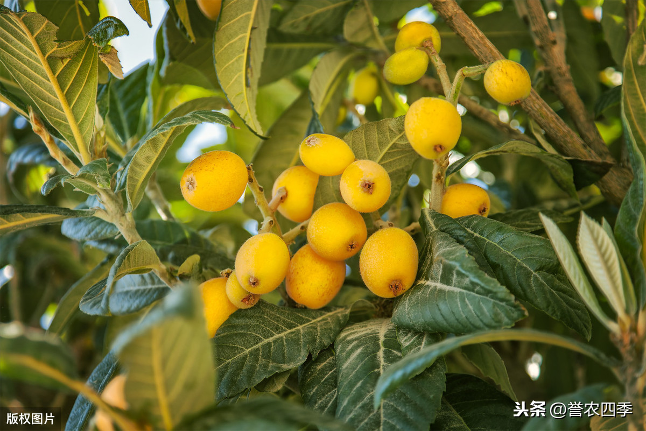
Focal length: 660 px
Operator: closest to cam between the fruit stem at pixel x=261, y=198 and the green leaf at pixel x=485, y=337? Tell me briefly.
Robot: The green leaf is closer to the camera.
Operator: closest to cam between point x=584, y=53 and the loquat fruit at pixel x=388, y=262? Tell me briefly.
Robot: The loquat fruit at pixel x=388, y=262 is closer to the camera.
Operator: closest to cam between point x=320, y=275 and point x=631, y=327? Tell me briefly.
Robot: Point x=631, y=327 is closer to the camera.
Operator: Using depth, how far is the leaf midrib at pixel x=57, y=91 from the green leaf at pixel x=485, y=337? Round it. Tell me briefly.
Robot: About 0.30 metres, straight-line.
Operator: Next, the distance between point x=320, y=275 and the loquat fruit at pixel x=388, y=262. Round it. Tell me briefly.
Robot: I'd say 0.05 metres.
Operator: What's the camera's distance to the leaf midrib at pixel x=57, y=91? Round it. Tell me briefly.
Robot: Somewhere near 0.42 metres.
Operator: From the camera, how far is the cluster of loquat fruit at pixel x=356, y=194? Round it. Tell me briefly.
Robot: Somewhere near 0.37 metres.
